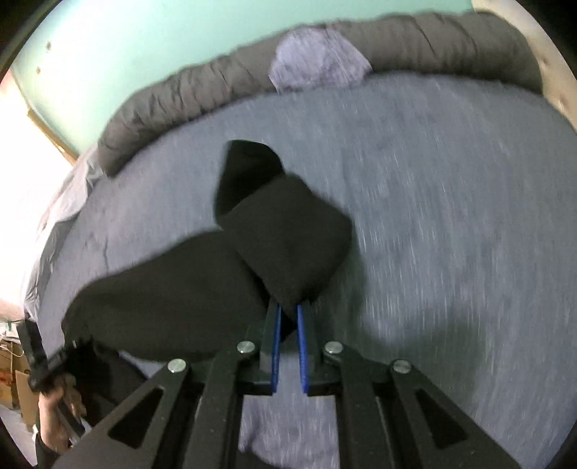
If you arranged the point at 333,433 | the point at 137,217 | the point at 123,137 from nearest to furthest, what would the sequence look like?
the point at 333,433 < the point at 137,217 < the point at 123,137

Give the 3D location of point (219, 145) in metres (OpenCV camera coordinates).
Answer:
(-0.156, -0.231, 0.447)

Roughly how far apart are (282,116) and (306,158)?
0.195 m

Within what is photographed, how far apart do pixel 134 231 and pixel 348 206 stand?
1.387ft

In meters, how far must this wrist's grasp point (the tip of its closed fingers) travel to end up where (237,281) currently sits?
0.046

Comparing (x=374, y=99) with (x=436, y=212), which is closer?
(x=436, y=212)

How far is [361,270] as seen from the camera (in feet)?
0.667

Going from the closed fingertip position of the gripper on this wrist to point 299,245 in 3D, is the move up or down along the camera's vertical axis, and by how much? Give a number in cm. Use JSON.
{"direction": "up", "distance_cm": 3.7}

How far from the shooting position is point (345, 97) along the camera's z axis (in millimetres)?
398

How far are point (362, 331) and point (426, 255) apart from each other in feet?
0.319

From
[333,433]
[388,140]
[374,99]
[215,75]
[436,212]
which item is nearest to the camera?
[333,433]

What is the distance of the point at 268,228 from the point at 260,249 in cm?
1.6

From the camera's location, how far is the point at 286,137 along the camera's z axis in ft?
1.212

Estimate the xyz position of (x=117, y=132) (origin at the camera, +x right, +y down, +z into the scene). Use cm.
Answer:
(-68.3, -46.1, 59.5)

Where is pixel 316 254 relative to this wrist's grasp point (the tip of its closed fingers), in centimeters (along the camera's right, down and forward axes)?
(1.7, -3.2, 1.3)

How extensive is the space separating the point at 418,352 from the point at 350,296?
83 mm

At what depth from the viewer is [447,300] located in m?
0.158

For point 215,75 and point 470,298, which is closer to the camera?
point 470,298

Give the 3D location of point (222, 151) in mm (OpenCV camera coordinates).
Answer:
(-140, -204, 424)

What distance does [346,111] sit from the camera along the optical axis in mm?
363

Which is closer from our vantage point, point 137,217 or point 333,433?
point 333,433

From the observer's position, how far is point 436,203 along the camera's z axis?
0.208 metres

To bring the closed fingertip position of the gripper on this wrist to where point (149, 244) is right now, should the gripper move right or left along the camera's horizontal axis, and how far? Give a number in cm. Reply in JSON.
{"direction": "left", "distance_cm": 25.2}

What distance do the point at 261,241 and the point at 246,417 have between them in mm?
169

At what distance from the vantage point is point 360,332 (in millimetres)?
175

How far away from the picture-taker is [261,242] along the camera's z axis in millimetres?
136

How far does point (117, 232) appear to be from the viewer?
427 mm
